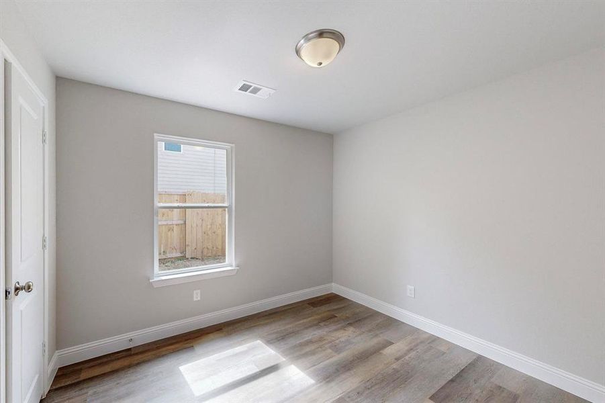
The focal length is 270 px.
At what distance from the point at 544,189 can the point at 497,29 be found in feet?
4.32

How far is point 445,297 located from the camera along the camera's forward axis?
2.86m

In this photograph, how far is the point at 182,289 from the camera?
2.98 m

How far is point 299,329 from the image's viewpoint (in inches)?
121

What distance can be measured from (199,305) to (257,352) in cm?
93

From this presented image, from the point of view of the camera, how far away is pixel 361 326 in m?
3.14

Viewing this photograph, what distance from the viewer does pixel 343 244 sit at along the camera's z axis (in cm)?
416

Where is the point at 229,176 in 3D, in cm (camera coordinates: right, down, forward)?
(-91, -31, 338)

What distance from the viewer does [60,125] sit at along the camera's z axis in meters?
2.37

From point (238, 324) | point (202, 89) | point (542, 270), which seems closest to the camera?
point (542, 270)

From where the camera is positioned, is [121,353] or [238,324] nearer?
[121,353]

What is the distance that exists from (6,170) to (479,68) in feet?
10.7

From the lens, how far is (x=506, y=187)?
2.43 m

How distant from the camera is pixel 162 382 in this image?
85.2 inches

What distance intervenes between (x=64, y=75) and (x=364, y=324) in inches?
152

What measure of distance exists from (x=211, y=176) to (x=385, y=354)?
2.66m

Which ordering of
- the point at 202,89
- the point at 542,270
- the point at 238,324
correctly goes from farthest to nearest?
the point at 238,324 → the point at 202,89 → the point at 542,270

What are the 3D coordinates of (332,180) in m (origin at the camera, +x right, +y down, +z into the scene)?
(0.48, -0.34, 4.35)

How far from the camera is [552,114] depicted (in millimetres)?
2172

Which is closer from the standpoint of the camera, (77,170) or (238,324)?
(77,170)

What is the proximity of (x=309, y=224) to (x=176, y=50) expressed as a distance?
2.75 meters

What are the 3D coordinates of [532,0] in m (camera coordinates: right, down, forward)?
(1.28, -1.12, 1.51)
